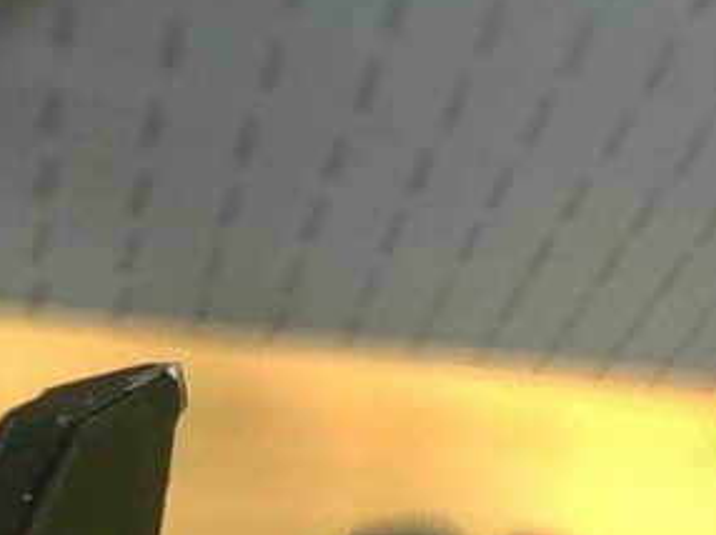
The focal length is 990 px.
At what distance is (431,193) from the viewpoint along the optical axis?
0.284 metres

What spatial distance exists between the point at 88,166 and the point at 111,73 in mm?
32

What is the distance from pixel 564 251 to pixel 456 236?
0.037 meters

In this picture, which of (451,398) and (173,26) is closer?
(173,26)

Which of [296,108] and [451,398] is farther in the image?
[451,398]

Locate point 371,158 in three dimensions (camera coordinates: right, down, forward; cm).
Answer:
(0.4, -3.0, 27.3)

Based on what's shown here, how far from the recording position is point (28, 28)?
0.235m

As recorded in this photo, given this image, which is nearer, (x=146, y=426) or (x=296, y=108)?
(x=146, y=426)

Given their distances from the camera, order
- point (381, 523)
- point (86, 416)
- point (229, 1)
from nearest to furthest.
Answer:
point (86, 416) → point (229, 1) → point (381, 523)

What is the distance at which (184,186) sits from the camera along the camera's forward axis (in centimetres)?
27.5

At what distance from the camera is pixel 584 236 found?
0.304m

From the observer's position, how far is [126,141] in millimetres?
263

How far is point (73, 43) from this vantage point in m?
0.239

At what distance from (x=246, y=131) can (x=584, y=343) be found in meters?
0.151

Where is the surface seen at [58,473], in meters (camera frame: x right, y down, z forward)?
(-0.023, 0.016, 0.077)

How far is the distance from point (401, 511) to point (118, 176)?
0.133m

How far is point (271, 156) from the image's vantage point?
0.269 meters

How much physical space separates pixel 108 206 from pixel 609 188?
14.3cm

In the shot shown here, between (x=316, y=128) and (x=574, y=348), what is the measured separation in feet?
0.450

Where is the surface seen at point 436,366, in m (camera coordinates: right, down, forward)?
(0.028, 0.035, 0.346)

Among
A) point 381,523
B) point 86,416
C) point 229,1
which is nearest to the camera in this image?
point 86,416

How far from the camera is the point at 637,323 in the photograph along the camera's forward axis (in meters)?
0.339

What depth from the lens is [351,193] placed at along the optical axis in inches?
11.09
